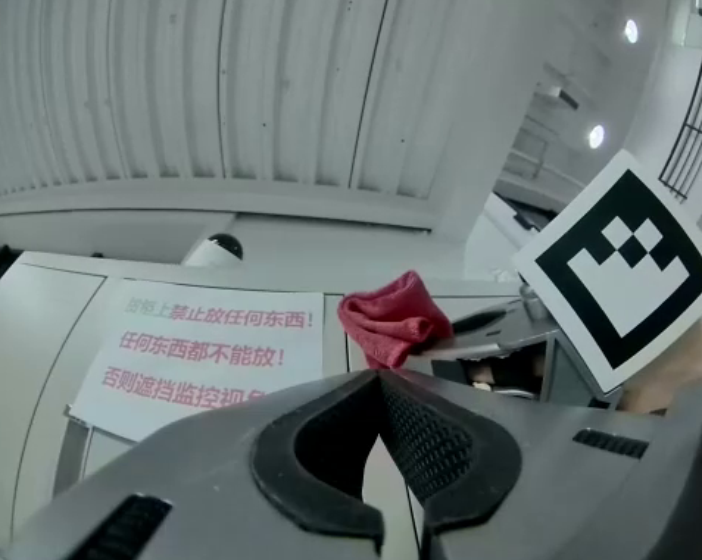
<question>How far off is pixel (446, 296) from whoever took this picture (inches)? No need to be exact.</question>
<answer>Around 10 inches.</answer>
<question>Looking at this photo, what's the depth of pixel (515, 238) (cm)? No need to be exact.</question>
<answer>It's about 138 centimetres away.</answer>
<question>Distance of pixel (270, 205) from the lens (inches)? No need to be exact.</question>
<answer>Its depth is about 43 inches.</answer>
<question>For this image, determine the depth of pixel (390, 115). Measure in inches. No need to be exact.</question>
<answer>It's roughly 37 inches from the lens.</answer>
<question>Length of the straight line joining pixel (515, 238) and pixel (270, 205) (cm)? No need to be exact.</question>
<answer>It's about 167 centimetres.</answer>
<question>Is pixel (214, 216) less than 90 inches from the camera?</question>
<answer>yep</answer>
